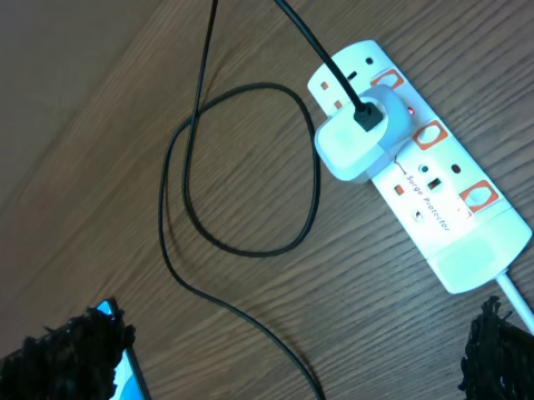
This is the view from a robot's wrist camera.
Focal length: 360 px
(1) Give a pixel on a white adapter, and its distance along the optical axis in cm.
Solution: (350, 147), 25 cm
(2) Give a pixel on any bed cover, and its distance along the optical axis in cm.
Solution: No bed cover in view, so I can't say.
